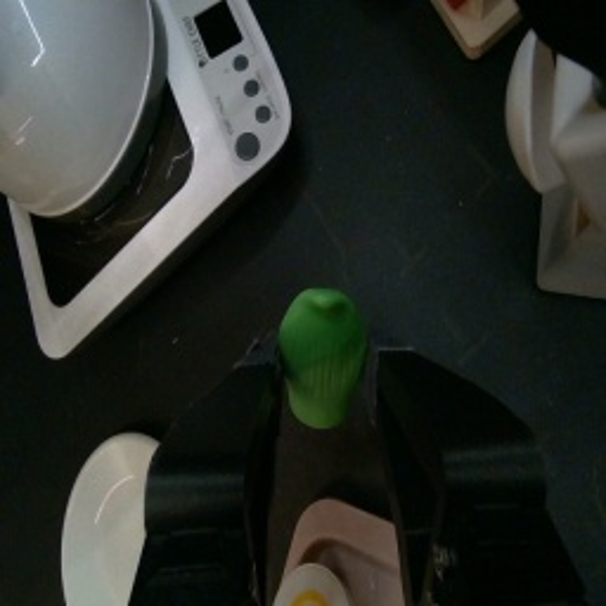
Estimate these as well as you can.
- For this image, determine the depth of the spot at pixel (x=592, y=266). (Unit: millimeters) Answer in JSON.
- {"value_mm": 135}
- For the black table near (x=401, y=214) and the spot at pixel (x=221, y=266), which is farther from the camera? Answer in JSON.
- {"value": "spot at pixel (x=221, y=266)"}
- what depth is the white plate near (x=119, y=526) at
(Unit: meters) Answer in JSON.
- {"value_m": 0.226}
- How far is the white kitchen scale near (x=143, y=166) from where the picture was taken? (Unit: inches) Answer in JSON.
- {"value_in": 8.5}
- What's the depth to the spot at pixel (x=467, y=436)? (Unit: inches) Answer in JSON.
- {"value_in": 3.0}
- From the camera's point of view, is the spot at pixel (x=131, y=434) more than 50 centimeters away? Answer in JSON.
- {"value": false}
